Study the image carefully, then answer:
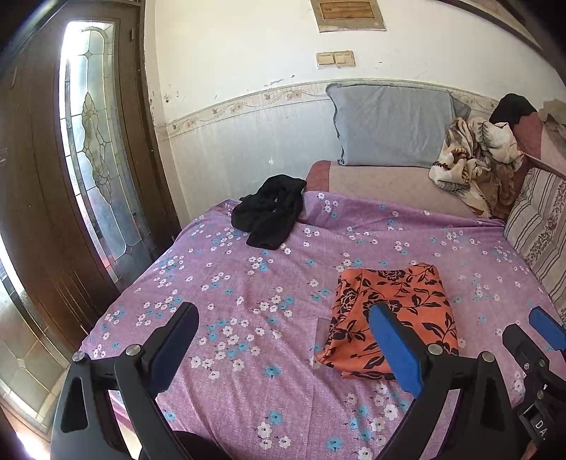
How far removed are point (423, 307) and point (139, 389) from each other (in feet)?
1.375

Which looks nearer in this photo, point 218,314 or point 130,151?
point 218,314

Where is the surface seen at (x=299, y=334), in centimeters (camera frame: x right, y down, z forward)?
(3.3, 17.7, 39.6)

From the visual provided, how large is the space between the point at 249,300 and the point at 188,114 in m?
1.098

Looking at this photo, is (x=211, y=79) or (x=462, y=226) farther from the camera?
(x=211, y=79)

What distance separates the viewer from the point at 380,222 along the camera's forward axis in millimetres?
705

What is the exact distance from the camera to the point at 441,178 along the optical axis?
0.594 metres

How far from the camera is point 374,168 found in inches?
29.88

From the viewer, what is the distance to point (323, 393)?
276 mm

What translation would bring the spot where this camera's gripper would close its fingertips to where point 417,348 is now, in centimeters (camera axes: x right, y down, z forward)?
(5.5, 0.8, -6.2)

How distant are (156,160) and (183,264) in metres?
0.767

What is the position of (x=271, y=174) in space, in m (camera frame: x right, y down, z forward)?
(-0.057, -0.353, 1.073)

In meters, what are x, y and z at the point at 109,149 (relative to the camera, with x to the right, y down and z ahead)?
(-0.847, -0.461, 0.734)

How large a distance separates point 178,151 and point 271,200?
74.8 centimetres

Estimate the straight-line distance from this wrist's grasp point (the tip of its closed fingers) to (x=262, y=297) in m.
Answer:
0.389

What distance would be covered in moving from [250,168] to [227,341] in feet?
2.979

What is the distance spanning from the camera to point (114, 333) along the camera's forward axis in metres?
0.406

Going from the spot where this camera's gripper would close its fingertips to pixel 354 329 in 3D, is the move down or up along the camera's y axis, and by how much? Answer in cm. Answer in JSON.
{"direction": "down", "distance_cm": 10.9}

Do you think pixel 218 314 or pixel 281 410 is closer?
pixel 281 410

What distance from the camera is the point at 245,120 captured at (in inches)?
37.54

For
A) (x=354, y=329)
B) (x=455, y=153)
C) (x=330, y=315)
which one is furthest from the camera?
(x=455, y=153)

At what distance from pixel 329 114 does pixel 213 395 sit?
1.056 meters

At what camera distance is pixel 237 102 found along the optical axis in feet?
2.992

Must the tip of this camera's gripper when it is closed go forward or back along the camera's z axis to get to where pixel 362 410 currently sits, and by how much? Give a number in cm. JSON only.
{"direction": "forward", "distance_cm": 10.7}

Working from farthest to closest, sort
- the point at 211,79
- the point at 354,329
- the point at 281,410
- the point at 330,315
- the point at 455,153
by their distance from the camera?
the point at 211,79
the point at 455,153
the point at 330,315
the point at 354,329
the point at 281,410

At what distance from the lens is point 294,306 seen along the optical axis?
0.470 metres

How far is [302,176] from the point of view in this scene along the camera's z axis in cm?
103.6
